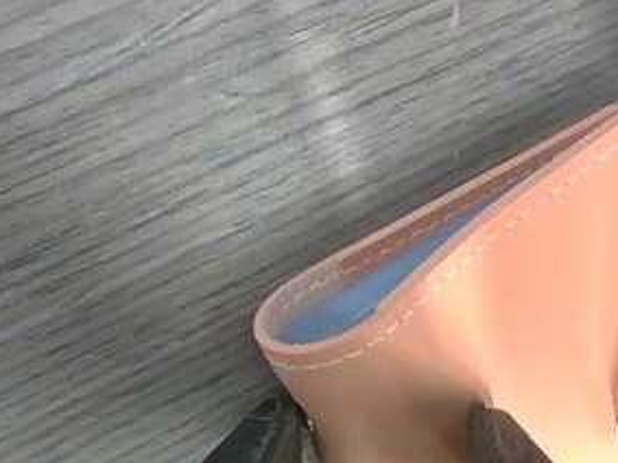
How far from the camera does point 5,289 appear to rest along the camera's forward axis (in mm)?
131

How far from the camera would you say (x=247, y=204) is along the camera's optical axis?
0.458 ft

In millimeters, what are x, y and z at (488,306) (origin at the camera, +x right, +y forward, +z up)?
(27, 138, -11)

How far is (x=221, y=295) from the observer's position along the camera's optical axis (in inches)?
5.60

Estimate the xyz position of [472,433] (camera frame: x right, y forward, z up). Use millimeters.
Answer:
(24, 134, -29)

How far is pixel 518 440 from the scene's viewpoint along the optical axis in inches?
4.77

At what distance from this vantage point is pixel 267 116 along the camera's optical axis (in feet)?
0.450

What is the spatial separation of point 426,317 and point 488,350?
0.014m

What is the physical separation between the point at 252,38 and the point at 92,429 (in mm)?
61

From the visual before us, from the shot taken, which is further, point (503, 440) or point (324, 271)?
point (324, 271)

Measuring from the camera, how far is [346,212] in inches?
5.73

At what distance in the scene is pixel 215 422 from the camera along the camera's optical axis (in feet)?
0.485

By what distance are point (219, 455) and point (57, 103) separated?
0.164ft

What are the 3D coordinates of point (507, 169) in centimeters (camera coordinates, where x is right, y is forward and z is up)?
(3.2, 15.0, 1.0)

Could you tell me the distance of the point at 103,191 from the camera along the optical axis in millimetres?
132

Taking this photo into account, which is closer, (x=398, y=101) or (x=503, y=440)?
(x=503, y=440)

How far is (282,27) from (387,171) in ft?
0.089

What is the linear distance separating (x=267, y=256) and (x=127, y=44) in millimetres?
36

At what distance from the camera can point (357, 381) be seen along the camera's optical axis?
5.24 inches

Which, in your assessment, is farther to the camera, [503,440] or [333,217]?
[333,217]
